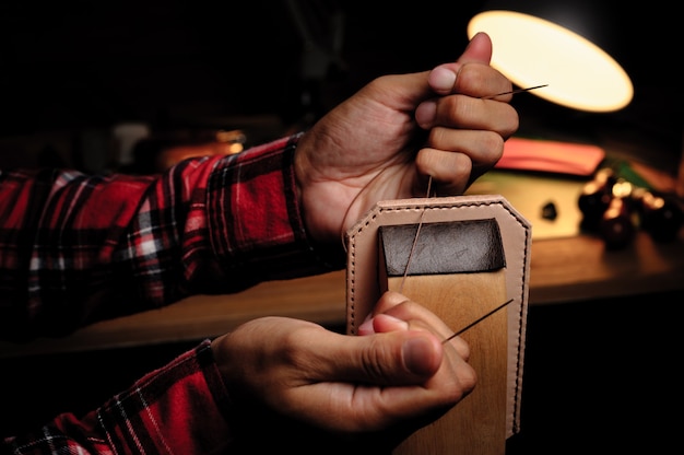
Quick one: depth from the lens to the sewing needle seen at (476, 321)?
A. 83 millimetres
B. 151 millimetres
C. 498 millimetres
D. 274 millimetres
C
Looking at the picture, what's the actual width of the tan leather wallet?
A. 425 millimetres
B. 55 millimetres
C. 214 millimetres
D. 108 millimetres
D
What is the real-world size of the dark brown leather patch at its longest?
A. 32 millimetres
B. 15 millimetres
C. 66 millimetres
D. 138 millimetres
C
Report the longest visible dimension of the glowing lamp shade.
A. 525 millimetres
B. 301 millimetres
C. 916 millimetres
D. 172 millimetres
D
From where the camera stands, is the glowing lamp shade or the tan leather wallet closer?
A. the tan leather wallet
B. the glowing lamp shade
A
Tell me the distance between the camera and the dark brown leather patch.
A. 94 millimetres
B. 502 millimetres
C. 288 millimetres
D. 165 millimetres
B
